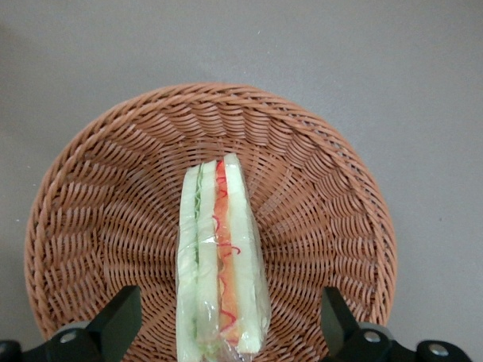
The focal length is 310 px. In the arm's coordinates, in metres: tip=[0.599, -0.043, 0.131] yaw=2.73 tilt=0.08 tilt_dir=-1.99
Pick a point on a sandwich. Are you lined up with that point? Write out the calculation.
Sandwich: at (218, 261)
Spot straight below the gripper: (236, 275)
Error right in the picture ≈ -0.011 m
Error up in the picture ≈ 0.007 m
Picture right, in the arm's axes = (cos(yaw), sin(yaw)) = (cos(2.73), sin(2.73)) = (-0.916, 0.400)
Picture up, in the arm's axes = (-sin(yaw), cos(yaw)) = (-0.400, -0.916)
Move = error right × picture right + error up × picture up = -0.011 × (-0.916, 0.400) + 0.007 × (-0.400, -0.916) = (0.007, -0.011) m
Target = tip + move = (0.599, -0.043) + (0.007, -0.011) = (0.606, -0.054) m
Distance to move = √(0.007² + (-0.011)²) = 0.013 m
Lined up (within 0.02 m)? 0.013 < 0.02, so yes
